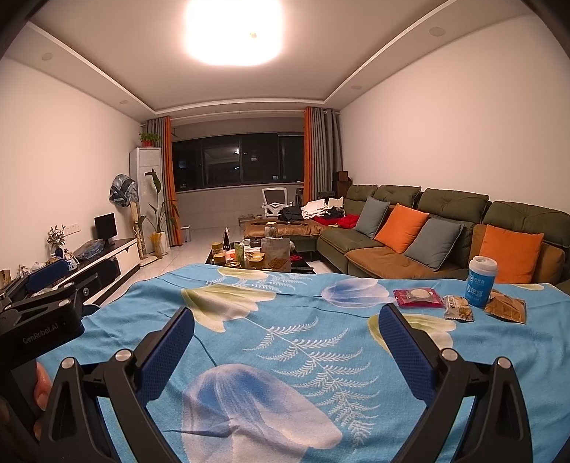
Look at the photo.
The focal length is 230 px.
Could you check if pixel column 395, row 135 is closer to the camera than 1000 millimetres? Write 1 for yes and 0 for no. 0
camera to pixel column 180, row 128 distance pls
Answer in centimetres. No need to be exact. 408 centimetres
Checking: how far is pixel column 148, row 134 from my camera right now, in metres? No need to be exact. 2.95 metres
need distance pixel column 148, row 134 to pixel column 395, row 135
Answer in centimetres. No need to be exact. 357 centimetres
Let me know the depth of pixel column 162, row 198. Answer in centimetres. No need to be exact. 321 centimetres
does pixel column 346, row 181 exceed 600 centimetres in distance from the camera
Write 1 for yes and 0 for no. 0
